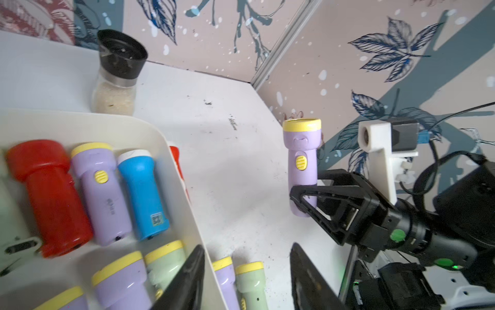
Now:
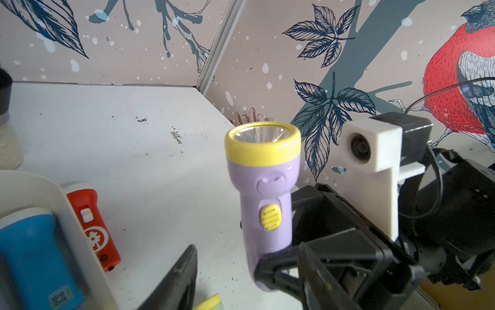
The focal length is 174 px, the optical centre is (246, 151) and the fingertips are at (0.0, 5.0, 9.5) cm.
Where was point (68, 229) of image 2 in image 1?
[163, 172]
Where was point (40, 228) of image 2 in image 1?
[148, 166]
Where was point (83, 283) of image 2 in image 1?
[168, 215]
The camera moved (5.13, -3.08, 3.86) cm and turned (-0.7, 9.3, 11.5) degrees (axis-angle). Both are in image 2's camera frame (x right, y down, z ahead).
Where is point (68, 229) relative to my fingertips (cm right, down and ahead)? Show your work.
Same point in image 1: (163, 172)
Lens distortion: small
With the camera's turn undone = (163, 172) rotated by (0.7, -9.3, -11.5) degrees = (132, 192)
Parallax in x = 132 - 68 = 64 px
Pixels from centre = 132 - 246 = -114 px
Depth = (focal length · move right - pixels from centre · move ahead) / parallax = (174 · 5.13 - (-114) · 3.86) / 64 = (892.62 - (-440.04)) / 64 = 1332.66 / 64 = 20.8 cm
Right of the camera ≈ -21.4 cm
Down from the camera ≈ 8.7 cm
From the fingertips = (right, down, depth) - fingertips = (-21.4, 8.7, 20.8) - (0.0, 5.0, 9.5) = (-21.4, 3.7, 11.3) cm
Between the fingers? no
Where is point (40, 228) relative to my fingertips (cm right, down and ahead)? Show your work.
Same point in image 1: (148, 166)
Lens distortion: small
With the camera's turn undone = (148, 166) rotated by (0.7, -9.3, -11.5) degrees = (113, 190)
Parallax in x = 113 - 40 = 73 px
Pixels from centre = 113 - 246 = -133 px
Depth = (focal length · move right - pixels from centre · move ahead) / parallax = (174 · 5.13 - (-133) · 3.86) / 73 = (892.62 - (-513.38)) / 73 = 1406 / 73 = 19.3 cm
Right of the camera ≈ -22.9 cm
Down from the camera ≈ 8.0 cm
From the fingertips = (right, down, depth) - fingertips = (-22.9, 8.0, 19.3) - (0.0, 5.0, 9.5) = (-22.9, 3.0, 9.8) cm
Between the fingers? no
